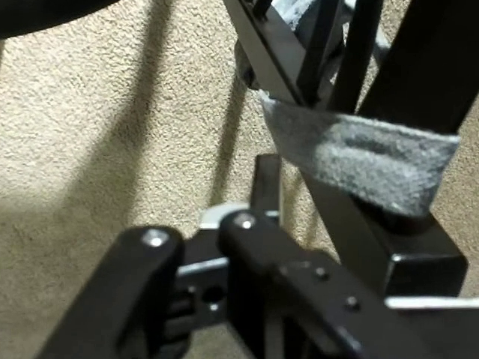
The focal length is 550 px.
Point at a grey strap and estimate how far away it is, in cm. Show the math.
Pixel: (377, 158)
Opposite edges: (343, 189), (359, 117)
Apparent size = sqrt((359 - 343)**2 + (189 - 117)**2) = 74 px
True size ~ 2.4 cm
Distance from the camera = focal length * true size / apparent size = 550 * 2.4 / 74 = 17.8 cm
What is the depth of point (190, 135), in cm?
110.9
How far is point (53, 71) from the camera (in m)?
1.036
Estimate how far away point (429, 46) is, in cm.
16.2
